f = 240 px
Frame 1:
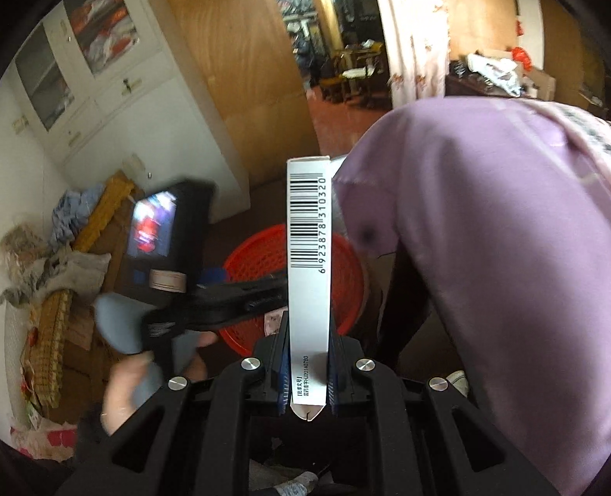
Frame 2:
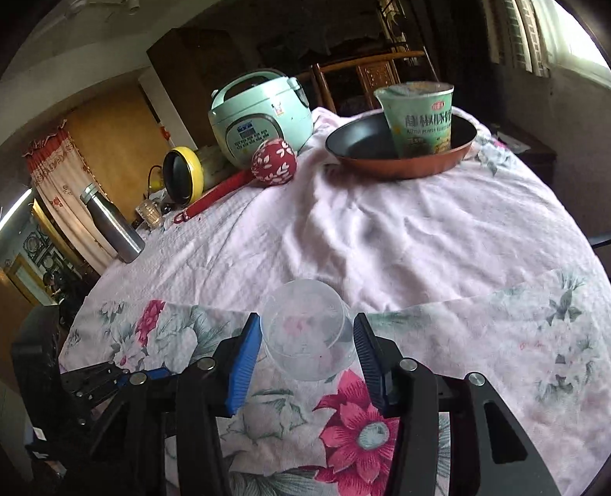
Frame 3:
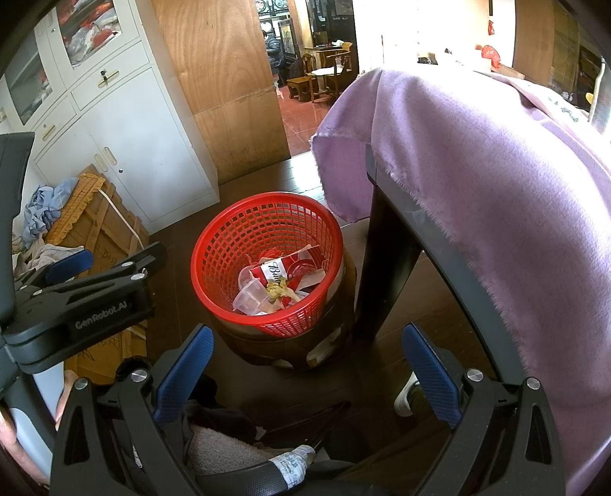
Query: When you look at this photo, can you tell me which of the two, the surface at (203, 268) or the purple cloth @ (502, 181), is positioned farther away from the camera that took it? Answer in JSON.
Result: {"answer": "surface at (203, 268)"}
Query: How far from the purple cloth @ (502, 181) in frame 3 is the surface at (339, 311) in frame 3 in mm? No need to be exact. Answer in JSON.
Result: {"answer_mm": 448}
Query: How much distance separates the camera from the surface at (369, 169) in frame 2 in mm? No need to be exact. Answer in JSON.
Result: {"answer_mm": 295}
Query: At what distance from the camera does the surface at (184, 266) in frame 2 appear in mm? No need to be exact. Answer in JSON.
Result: {"answer_mm": 311}
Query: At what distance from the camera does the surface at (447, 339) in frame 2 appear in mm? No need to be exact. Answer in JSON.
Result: {"answer_mm": 128}
